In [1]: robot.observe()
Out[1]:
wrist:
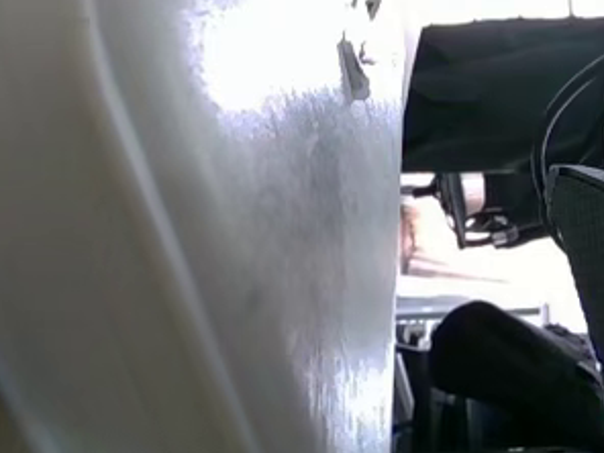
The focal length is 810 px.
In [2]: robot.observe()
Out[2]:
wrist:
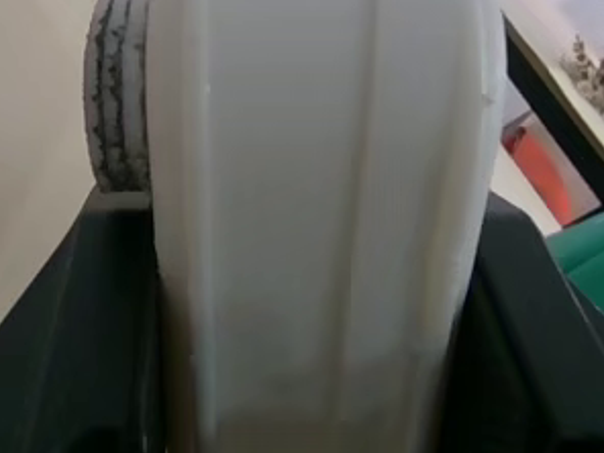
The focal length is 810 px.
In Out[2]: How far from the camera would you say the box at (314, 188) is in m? 0.061 m
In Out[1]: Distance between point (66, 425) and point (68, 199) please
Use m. 0.023 m
